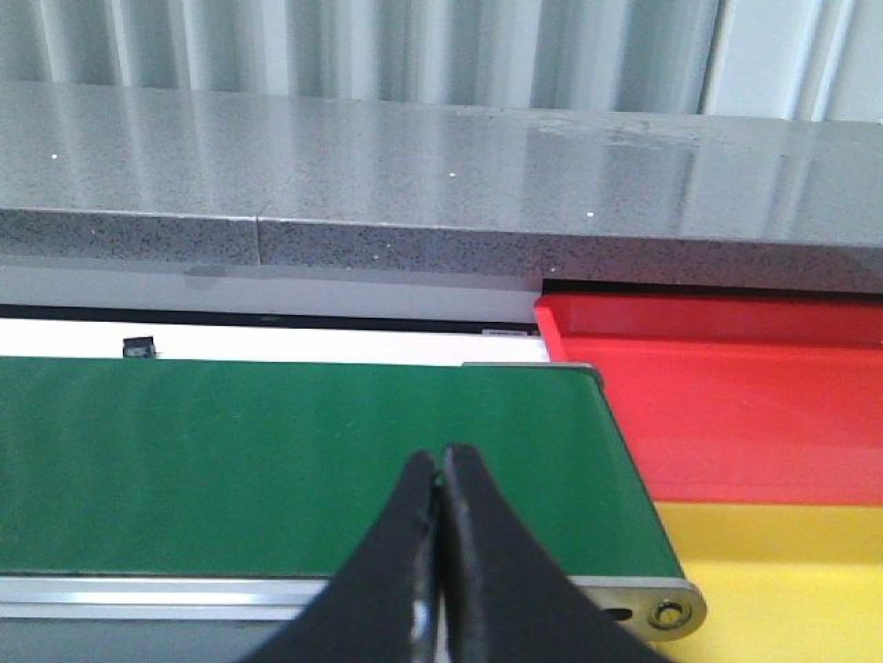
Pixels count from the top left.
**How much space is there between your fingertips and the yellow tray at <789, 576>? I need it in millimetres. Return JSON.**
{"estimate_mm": 296}

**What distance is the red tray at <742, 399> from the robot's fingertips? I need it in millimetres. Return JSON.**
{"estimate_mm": 428}

